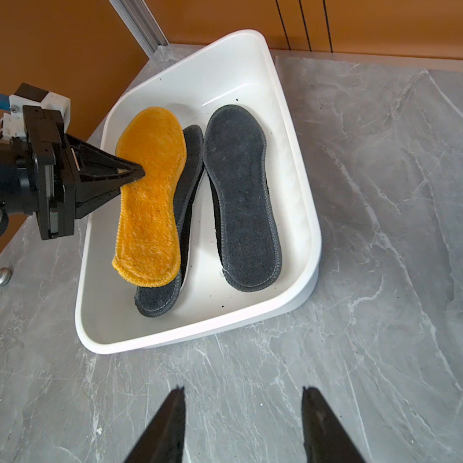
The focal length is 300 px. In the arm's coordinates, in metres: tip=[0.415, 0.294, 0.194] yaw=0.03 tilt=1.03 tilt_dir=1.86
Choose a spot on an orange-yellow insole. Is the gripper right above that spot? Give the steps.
Orange-yellow insole: pixel (148, 257)
Where the gripper would land: (329, 412)
Gap right in the image ~ -0.140 m
Gap up in the image ~ 0.117 m
Image right, in the arm's axes = (cos(yaw), sin(yaw)) = (cos(0.03), sin(0.03)) = (1.000, 0.030)
Image up, in the arm's axes = (-sin(yaw), cos(yaw)) = (-0.030, 1.000)
Move = gap right * image right + gap up * image up = -0.140 * (1.000, 0.030) + 0.117 * (-0.030, 1.000) = (-0.144, 0.113) m
Target = tip + move = (0.415, 0.294) + (-0.144, 0.113) = (0.271, 0.407) m
Length of the move = sqrt((-0.144)**2 + 0.113**2) = 0.183 m
Lined up (within 0.02 m)? 0.183 >= 0.02, so no
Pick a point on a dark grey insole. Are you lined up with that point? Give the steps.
Dark grey insole: pixel (236, 141)
Where the gripper would land: (329, 412)
Gap right in the image ~ -0.076 m
Gap up in the image ~ 0.280 m
Image right, in the arm's axes = (cos(yaw), sin(yaw)) = (cos(0.03), sin(0.03)) = (1.000, 0.030)
Image up, in the arm's axes = (-sin(yaw), cos(yaw)) = (-0.030, 1.000)
Move = gap right * image right + gap up * image up = -0.076 * (1.000, 0.030) + 0.280 * (-0.030, 1.000) = (-0.084, 0.278) m
Target = tip + move = (0.415, 0.294) + (-0.084, 0.278) = (0.331, 0.572) m
Length of the move = sqrt((-0.084)**2 + 0.278**2) = 0.290 m
Lined up (within 0.02 m)? 0.290 >= 0.02, so no
